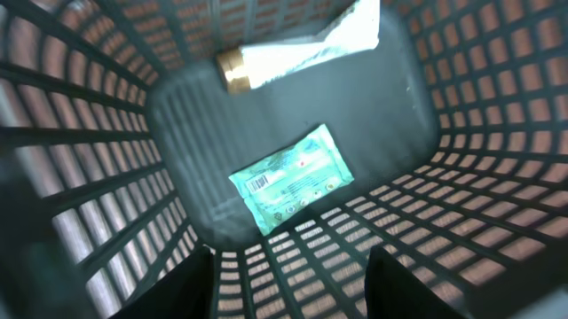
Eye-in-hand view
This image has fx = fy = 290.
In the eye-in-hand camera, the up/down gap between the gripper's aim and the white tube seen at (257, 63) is 3 cm up.
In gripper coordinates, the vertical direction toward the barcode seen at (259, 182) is down.
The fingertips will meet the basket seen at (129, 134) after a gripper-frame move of 14 cm to the left, 2 cm down and 18 cm forward.
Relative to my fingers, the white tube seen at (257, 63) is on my left.
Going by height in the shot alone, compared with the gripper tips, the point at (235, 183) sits higher.
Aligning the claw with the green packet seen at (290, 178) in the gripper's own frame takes 1 cm to the right and 11 cm down.
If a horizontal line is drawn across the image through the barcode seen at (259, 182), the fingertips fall below it.
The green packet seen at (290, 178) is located 27 cm from the end effector's fingertips.
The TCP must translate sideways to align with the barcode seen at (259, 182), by 3 cm to the left.
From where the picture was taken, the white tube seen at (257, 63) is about 31 cm away.
